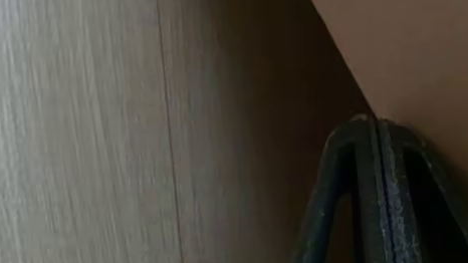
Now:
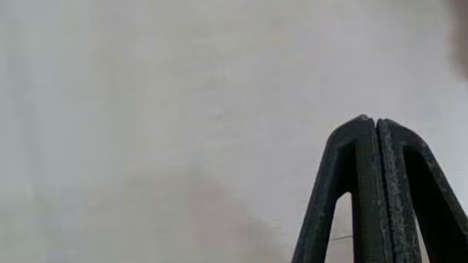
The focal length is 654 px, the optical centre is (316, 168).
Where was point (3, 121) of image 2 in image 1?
out of view
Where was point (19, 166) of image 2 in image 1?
out of view
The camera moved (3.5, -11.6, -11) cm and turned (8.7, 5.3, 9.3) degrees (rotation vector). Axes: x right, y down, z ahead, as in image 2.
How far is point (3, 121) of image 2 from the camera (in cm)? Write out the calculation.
Same point in image 1: out of view, so can't triangulate
Depth: about 34.1 cm
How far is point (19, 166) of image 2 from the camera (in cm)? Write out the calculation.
Same point in image 1: out of view, so can't triangulate
Depth: about 34.0 cm
